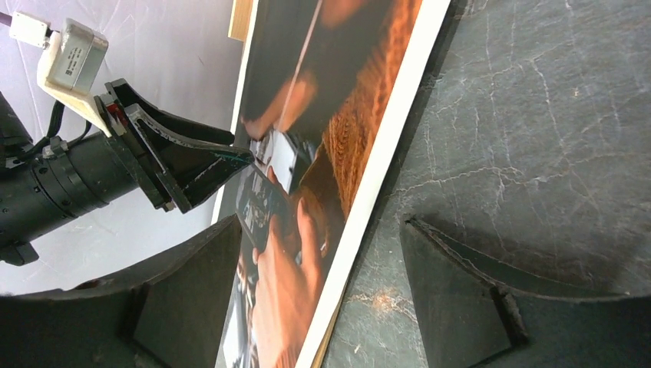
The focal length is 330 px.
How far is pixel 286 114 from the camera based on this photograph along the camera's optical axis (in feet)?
0.905

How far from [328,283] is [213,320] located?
0.337 feet

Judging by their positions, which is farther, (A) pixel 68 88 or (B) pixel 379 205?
(A) pixel 68 88

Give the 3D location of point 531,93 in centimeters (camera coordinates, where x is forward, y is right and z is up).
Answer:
(10.9, 6.9, 3.0)

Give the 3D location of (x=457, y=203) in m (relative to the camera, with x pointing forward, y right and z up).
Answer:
(0.132, 0.053, -0.007)

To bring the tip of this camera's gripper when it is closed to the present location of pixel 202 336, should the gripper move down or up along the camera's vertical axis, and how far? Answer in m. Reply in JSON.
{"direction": "down", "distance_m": 0.030}

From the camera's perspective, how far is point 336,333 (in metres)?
0.201

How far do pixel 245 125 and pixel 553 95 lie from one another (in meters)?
0.315

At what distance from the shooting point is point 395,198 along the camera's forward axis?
0.533 ft

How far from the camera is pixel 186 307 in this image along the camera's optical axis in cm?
9.0

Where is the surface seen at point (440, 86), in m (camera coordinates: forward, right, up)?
(0.142, 0.050, 0.043)

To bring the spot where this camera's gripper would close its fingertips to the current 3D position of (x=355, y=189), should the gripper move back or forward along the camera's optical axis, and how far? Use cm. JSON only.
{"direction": "forward", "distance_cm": 3.5}

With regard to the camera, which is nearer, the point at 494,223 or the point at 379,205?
the point at 494,223

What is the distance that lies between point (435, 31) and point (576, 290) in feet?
0.378

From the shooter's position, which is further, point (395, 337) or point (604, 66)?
point (395, 337)

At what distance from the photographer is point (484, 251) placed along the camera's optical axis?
12.1cm

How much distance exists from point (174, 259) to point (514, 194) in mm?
110

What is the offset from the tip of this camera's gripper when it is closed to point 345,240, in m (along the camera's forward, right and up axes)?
(0.039, 0.014, -0.014)

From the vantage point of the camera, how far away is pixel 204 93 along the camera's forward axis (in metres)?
0.420

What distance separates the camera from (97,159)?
0.849ft

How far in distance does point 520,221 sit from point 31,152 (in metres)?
0.330

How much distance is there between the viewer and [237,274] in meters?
0.368

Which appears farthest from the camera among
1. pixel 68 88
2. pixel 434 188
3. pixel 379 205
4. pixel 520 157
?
pixel 68 88

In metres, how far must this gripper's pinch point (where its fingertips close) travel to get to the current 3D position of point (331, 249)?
0.057

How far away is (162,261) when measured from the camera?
91 mm

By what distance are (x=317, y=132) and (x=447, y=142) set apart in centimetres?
10.8

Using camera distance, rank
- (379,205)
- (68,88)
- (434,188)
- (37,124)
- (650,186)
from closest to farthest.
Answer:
(650,186) → (434,188) → (379,205) → (68,88) → (37,124)
